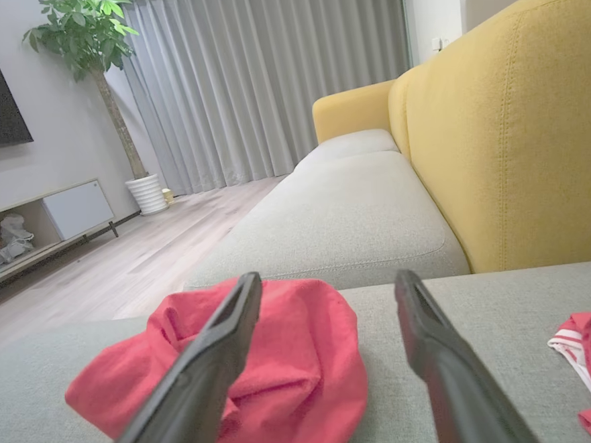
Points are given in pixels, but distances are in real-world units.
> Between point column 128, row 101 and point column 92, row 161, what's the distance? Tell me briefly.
Somewhere around 97 cm.
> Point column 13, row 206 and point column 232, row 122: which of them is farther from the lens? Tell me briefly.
Probably point column 232, row 122.
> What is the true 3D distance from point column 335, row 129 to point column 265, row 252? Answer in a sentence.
I'd say 233 cm.
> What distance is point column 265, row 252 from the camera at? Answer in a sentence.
It's 66 cm away.
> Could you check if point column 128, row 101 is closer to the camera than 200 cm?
No.
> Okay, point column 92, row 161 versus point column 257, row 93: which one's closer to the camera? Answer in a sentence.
Pretty sure it's point column 92, row 161.
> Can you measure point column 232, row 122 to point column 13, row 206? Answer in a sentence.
That's roughly 223 cm.
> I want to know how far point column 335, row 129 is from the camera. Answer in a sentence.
I'd say 280 cm.
